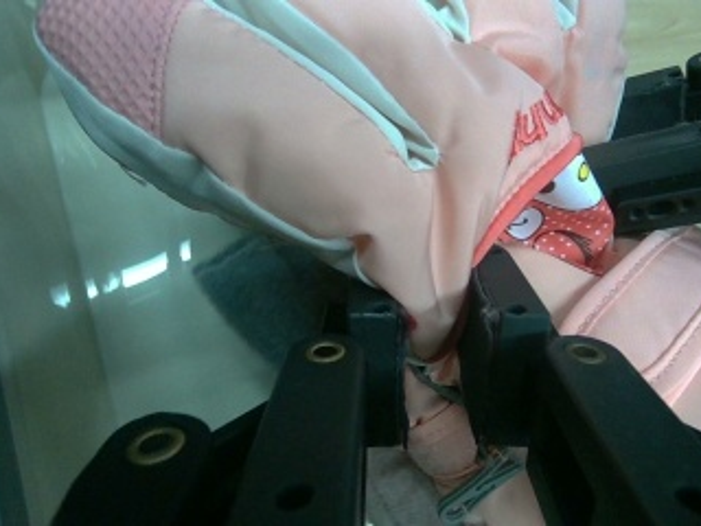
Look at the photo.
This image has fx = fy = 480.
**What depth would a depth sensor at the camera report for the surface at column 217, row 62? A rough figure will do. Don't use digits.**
seven centimetres

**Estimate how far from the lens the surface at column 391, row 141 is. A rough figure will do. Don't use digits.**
eight centimetres

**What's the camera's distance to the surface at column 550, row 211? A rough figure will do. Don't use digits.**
ten centimetres

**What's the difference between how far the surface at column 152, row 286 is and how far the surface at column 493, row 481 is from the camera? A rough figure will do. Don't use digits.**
eight centimetres

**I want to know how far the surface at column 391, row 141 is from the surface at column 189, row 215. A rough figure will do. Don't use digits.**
fourteen centimetres

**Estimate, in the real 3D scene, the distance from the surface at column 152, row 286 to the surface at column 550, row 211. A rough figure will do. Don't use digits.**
fourteen centimetres

